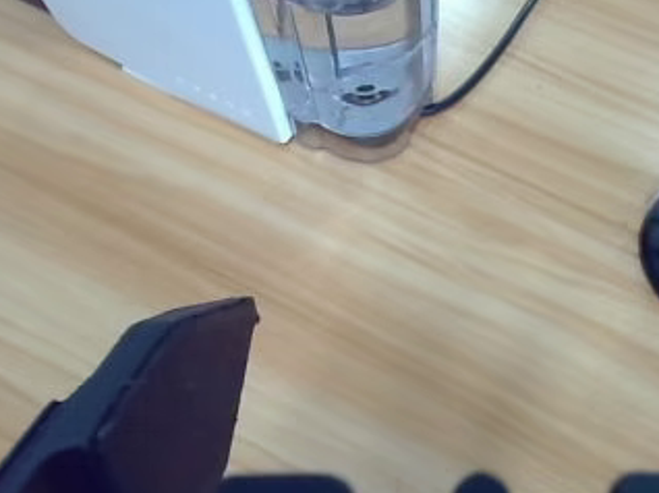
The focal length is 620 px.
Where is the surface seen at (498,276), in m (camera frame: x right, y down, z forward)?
(0.100, 0.017, 0.363)

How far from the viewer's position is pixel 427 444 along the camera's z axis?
0.321 meters

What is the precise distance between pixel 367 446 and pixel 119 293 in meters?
0.169

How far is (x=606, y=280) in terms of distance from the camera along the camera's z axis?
1.154ft

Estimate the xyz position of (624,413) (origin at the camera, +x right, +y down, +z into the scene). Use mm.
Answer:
(162, 92, 312)

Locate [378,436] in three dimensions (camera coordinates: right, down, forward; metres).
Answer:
(0.024, 0.102, 0.327)

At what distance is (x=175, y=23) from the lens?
377 mm

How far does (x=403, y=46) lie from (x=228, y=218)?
147 mm

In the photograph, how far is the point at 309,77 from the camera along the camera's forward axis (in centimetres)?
36.5

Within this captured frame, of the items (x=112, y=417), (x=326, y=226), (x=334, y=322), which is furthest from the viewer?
(x=326, y=226)

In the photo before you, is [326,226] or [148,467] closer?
[148,467]

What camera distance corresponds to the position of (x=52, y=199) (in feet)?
1.397

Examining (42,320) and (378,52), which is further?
(42,320)

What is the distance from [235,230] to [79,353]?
10.8cm

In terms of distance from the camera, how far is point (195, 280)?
38.8 centimetres

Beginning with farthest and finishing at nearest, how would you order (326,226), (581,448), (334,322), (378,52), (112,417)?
(326,226)
(334,322)
(378,52)
(581,448)
(112,417)

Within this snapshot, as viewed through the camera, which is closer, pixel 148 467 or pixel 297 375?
pixel 148 467

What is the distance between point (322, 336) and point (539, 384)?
128mm

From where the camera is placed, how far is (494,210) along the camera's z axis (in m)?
0.385

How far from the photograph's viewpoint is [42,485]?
0.074 m

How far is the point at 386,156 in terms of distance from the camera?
41.0cm

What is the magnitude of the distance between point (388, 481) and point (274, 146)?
0.742ft

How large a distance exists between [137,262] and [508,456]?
0.243m
